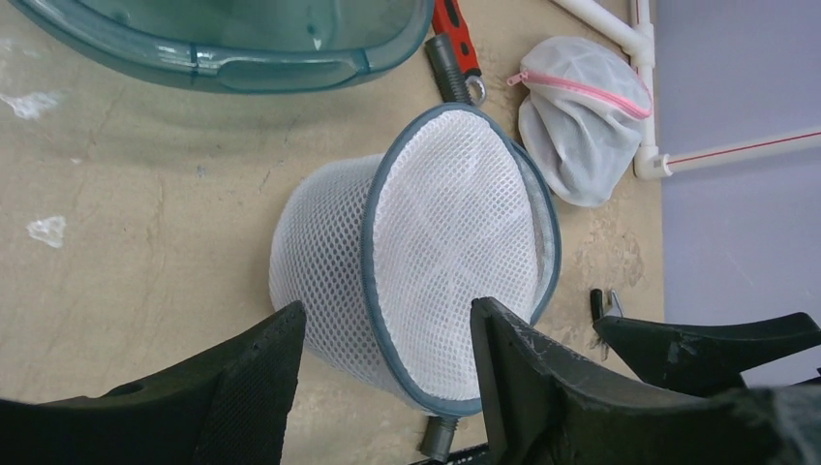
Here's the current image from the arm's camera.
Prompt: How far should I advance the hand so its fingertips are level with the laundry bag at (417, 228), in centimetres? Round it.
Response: Approx. 6cm.

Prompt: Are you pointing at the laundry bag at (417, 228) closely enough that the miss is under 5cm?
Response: Yes.

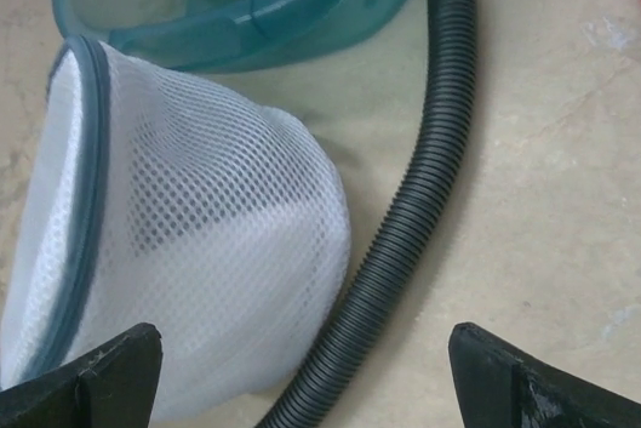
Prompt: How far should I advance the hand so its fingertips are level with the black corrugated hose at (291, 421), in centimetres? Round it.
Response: Approx. 3cm.

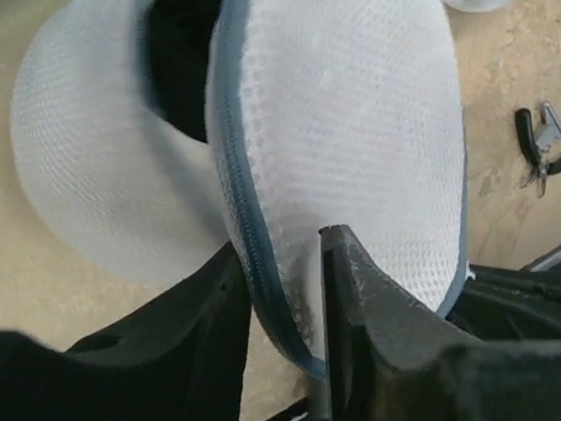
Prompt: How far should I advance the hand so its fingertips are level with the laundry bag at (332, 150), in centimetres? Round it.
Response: Approx. 2cm.

